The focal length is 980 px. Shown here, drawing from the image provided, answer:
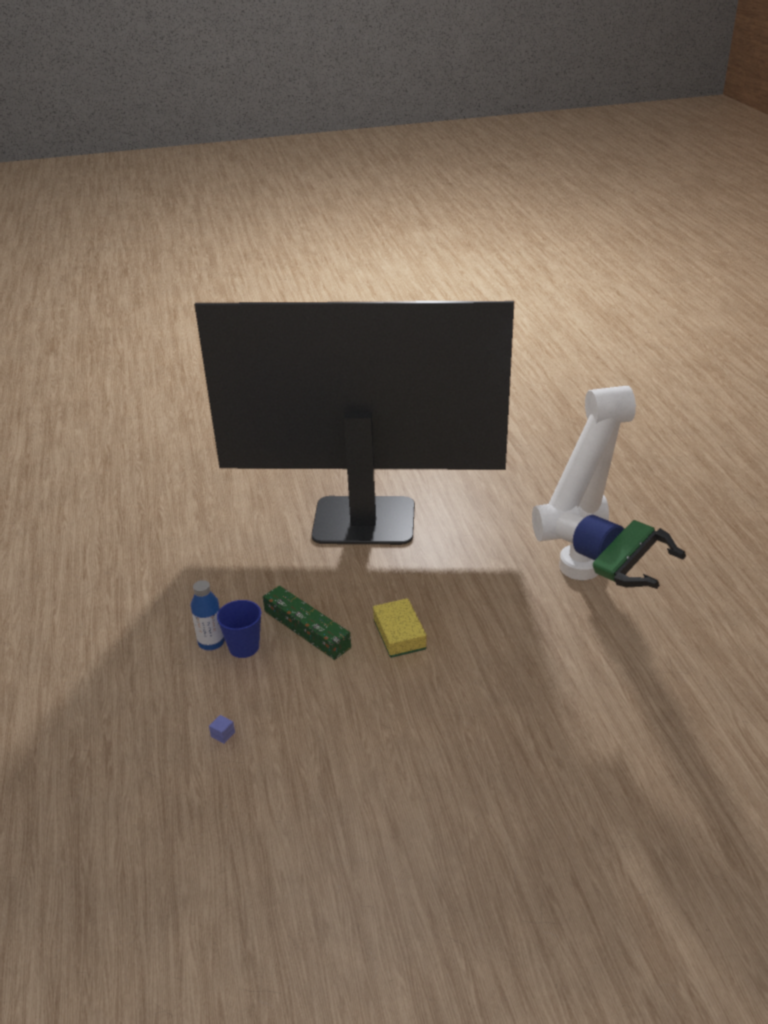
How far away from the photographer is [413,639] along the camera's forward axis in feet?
5.902

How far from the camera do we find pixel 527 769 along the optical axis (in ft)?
5.229

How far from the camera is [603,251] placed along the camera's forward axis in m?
3.386

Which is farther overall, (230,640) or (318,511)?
(318,511)

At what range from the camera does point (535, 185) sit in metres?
3.981

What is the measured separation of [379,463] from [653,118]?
3.491 meters

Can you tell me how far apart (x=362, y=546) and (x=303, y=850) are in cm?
74.8

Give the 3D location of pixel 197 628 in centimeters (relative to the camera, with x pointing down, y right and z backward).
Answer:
(21.6, -34.6, -181.5)

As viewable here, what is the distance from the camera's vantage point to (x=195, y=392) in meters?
2.655

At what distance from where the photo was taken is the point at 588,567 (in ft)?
6.406

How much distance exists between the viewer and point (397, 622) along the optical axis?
6.008 ft

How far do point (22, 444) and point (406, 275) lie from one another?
4.637 ft

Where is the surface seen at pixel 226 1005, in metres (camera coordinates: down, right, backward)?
(0.652, -0.208, -1.294)

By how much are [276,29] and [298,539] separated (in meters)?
3.228

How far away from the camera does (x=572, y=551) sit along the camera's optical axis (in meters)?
1.963

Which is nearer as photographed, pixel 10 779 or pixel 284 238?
pixel 10 779

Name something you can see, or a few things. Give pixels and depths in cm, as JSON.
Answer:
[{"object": "sponge", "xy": [399, 628], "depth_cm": 181.8}, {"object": "cube", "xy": [221, 729], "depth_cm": 164.3}]
